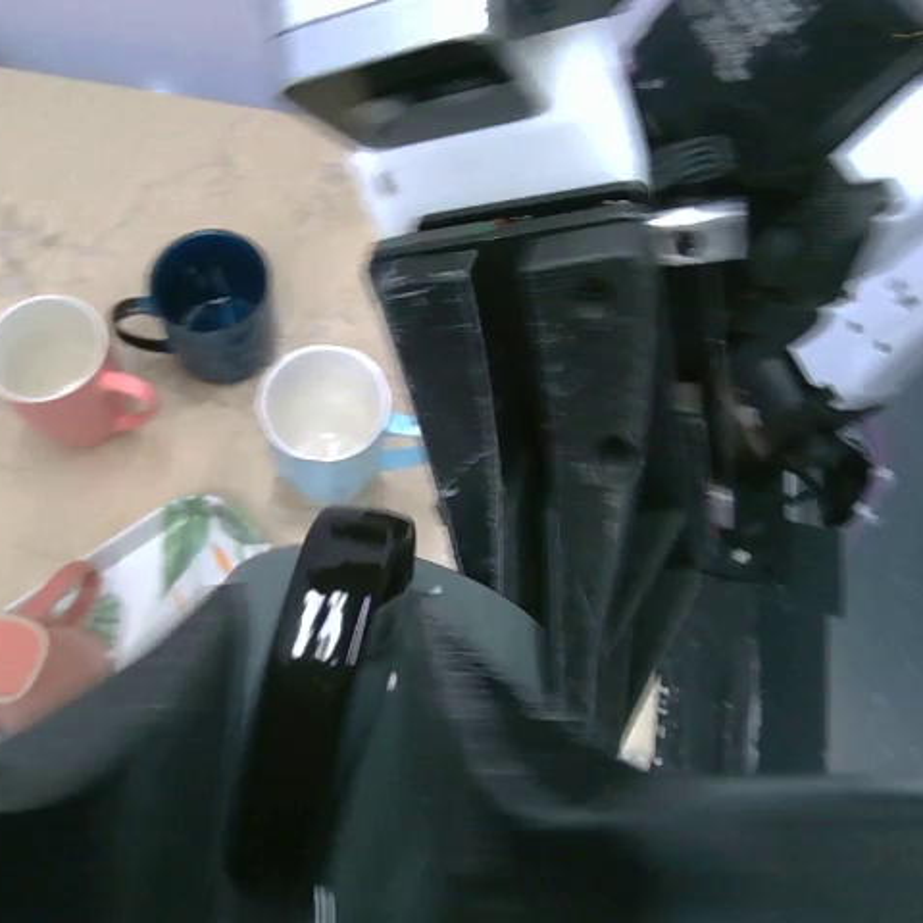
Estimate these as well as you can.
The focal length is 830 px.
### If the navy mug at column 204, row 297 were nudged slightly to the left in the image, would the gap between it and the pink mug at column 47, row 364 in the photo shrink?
yes

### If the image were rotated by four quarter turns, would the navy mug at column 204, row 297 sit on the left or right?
left

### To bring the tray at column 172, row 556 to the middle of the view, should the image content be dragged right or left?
right

